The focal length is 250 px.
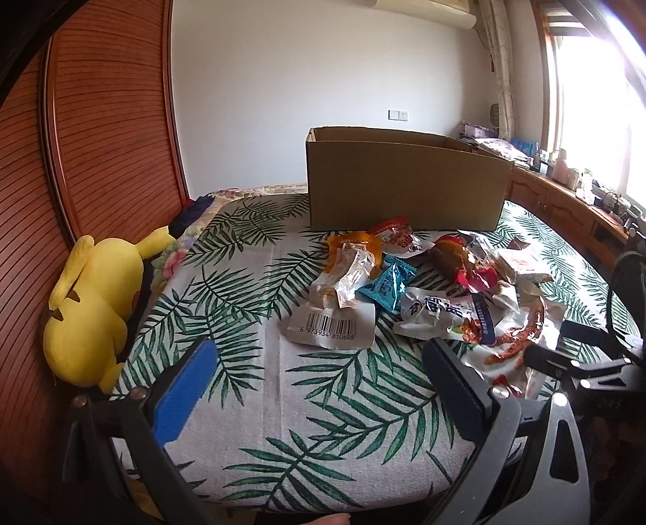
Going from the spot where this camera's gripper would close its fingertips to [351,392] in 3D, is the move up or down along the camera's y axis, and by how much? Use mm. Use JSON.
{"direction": "down", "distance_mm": 49}

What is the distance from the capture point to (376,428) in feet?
0.42

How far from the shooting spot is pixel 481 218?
0.32 meters

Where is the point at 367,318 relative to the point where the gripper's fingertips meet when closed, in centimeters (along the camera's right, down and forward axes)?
(3.6, 0.4, 5.4)

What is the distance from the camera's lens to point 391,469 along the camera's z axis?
0.10 m

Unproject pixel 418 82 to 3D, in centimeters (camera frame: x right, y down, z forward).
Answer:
(82.6, -156.1, 154.1)

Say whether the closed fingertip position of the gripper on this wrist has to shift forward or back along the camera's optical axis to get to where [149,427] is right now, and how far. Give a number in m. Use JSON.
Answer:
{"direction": "back", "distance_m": 0.084}

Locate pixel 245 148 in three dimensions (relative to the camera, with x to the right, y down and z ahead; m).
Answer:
(-0.629, -0.992, 1.832)

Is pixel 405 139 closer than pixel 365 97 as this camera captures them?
Yes

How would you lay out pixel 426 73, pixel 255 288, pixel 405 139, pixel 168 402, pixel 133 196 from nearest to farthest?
pixel 168 402
pixel 255 288
pixel 405 139
pixel 133 196
pixel 426 73

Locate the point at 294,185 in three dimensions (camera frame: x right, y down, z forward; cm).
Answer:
(-14.9, -46.4, 134.9)

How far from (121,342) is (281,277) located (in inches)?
17.12

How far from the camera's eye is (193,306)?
0.727 ft

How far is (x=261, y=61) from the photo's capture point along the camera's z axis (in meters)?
1.40

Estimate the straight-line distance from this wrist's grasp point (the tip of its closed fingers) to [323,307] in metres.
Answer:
0.07

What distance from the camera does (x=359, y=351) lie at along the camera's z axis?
0.593 feet

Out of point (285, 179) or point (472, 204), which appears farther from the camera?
point (285, 179)

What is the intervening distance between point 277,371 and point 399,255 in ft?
0.57

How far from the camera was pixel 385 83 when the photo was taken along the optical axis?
156.5 centimetres

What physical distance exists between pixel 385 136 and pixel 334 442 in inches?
20.36

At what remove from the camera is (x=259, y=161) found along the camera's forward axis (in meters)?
1.91

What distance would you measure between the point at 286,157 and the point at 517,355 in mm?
2076

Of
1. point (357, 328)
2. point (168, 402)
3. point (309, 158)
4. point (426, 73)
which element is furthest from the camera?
point (426, 73)

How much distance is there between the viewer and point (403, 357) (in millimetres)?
173

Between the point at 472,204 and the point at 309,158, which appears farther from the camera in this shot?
the point at 472,204

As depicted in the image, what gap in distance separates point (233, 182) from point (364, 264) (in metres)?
2.07

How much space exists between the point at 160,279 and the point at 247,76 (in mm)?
1786
